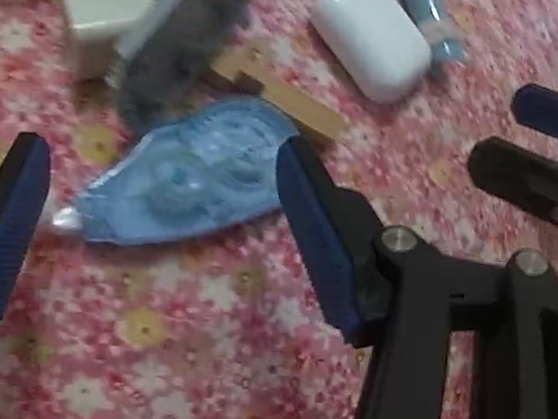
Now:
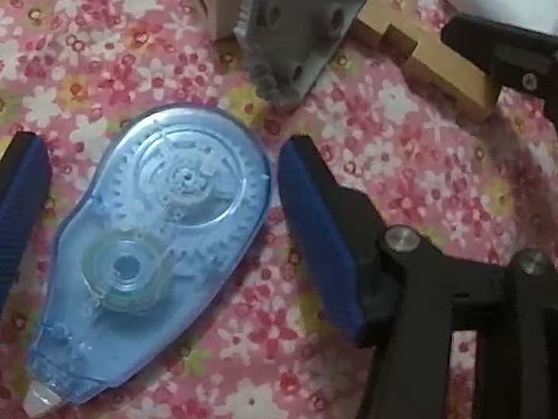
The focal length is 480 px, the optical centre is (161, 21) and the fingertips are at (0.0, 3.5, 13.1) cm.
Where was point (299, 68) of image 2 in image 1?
[159, 102]
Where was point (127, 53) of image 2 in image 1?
out of view
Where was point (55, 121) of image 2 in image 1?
out of view
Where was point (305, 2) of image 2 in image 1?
[170, 48]
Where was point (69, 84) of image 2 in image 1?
out of view
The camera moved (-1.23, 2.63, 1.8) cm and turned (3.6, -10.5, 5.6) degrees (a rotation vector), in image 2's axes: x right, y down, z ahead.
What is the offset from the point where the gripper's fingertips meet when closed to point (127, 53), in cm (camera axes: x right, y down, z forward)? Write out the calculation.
Same point in image 1: out of view, so can't triangulate
Estimated depth: about 13.9 cm
Right of the camera = (x - centre x) * depth / focal length = (127 - 161) * 13.9 / 480 = -1.0 cm
Down from the camera = (y - centre y) * depth / focal length = (53 - 21) * 13.9 / 480 = 0.9 cm
From the fingertips = (right, down, depth) - fingertips = (-1.0, 0.9, 13.9) - (0.0, 3.5, 13.1) = (-1.0, -2.6, 0.8) cm
If I closed now, would that point be between the fingertips? no
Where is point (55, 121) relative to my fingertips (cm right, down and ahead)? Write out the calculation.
Same point in image 1: out of view, so can't triangulate
Estimated depth: about 12.6 cm
Right of the camera = (x - centre x) * depth / focal length = (55 - 161) * 12.6 / 480 = -2.8 cm
Down from the camera = (y - centre y) * depth / focal length = (121 - 21) * 12.6 / 480 = 2.6 cm
From the fingertips = (right, down, depth) - fingertips = (-2.8, 2.6, 12.6) - (0.0, 3.5, 13.1) = (-2.8, -0.9, -0.5) cm
If I closed now, would that point be between the fingertips? maybe
